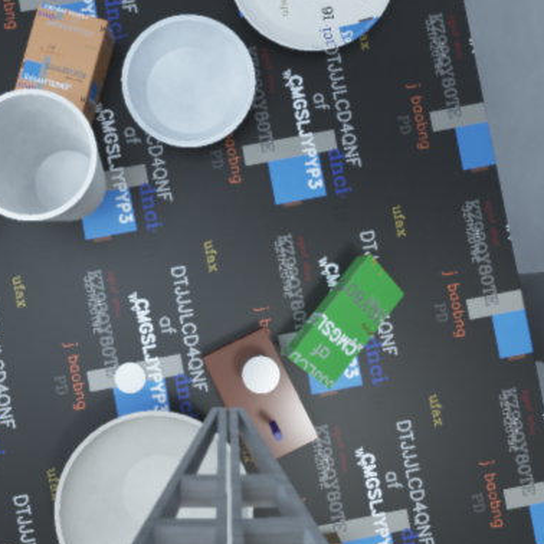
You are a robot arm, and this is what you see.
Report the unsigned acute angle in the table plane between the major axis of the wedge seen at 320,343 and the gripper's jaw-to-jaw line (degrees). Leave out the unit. 51
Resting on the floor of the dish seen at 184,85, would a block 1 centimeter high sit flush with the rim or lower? Yes.
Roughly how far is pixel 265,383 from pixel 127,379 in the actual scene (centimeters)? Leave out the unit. 11
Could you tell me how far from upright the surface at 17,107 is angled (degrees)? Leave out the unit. 8
